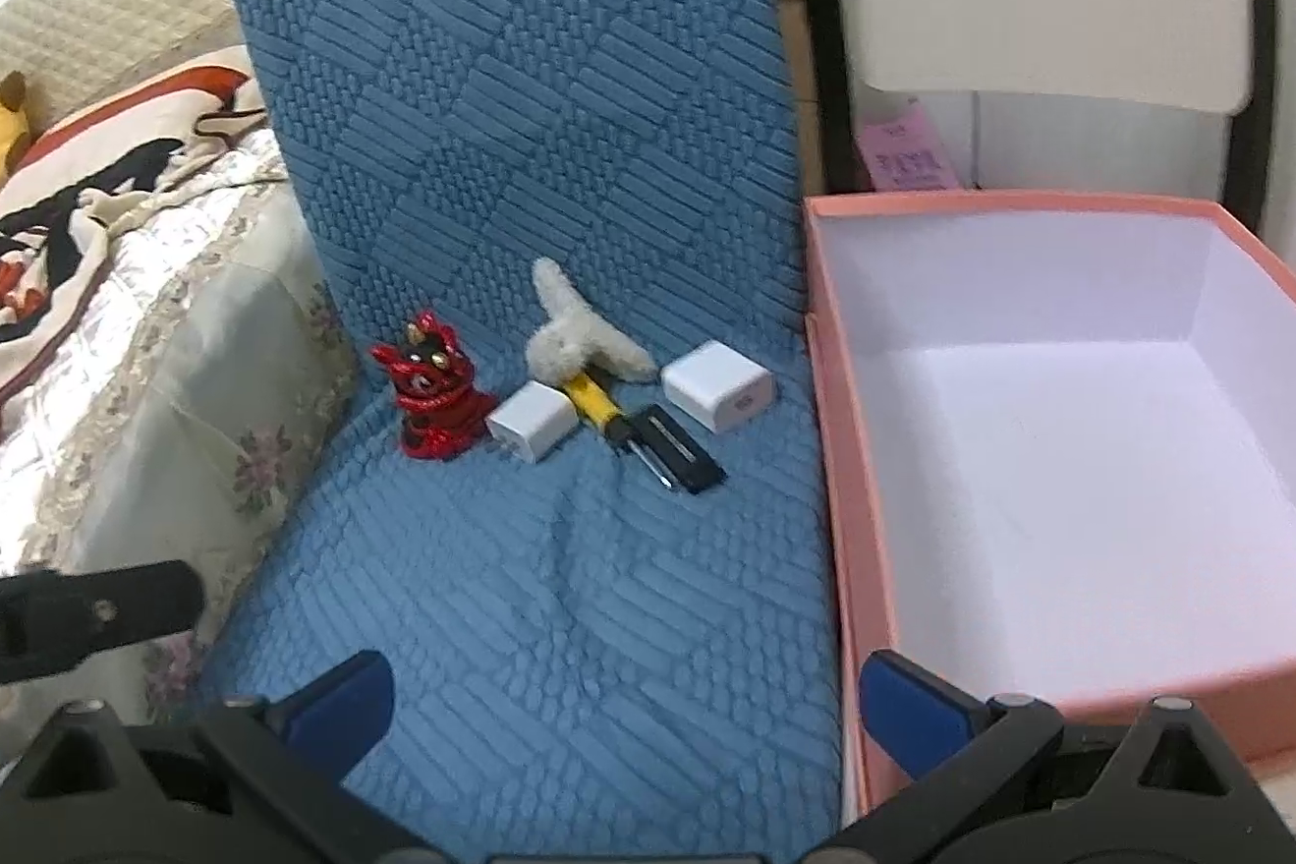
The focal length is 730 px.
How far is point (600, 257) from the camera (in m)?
0.44
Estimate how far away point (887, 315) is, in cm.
41.8
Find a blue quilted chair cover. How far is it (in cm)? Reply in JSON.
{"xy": [498, 72], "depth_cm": 36.8}
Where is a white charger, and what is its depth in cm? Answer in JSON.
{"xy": [711, 382], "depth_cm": 42.1}
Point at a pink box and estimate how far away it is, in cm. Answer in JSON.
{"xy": [1115, 463], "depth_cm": 35.1}
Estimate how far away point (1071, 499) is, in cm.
34.2
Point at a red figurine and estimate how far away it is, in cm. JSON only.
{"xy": [444, 409], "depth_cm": 43.7}
